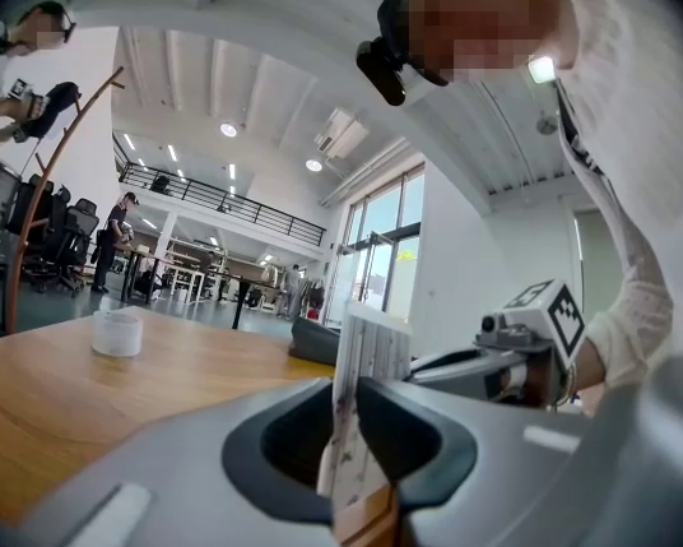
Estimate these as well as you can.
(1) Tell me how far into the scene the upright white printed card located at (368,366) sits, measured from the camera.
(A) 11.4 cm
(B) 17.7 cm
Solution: A
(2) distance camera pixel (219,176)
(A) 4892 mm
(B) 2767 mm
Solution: A
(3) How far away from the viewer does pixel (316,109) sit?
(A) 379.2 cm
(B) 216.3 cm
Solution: A
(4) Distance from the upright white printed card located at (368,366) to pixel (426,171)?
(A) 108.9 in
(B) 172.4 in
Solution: B
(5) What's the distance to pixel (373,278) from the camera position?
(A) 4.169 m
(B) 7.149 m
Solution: A
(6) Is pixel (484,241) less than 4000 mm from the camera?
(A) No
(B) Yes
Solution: B
